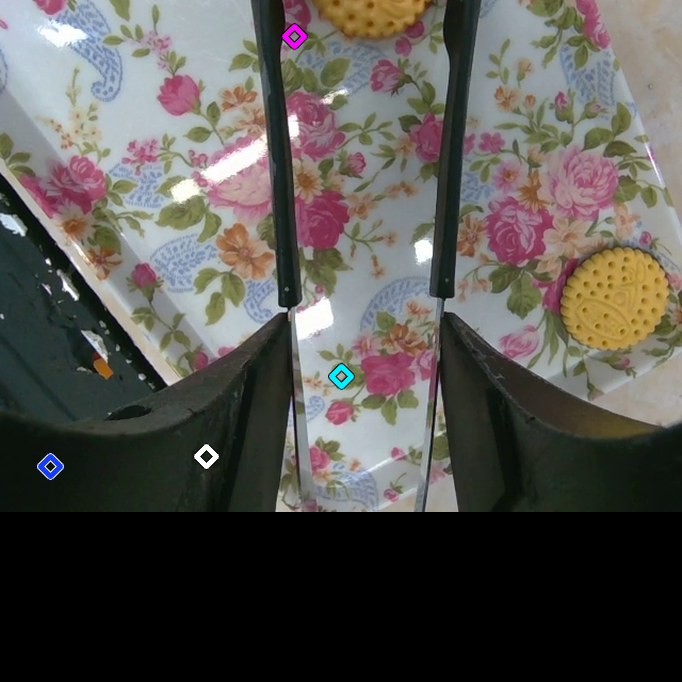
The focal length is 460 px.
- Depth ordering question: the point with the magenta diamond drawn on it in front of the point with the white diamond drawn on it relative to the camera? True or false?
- False.
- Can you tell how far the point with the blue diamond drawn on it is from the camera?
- Depth: 1.6 inches.
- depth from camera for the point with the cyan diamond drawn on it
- Depth: 8.5 inches.
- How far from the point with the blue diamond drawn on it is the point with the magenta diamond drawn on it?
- I get 6.6 inches.
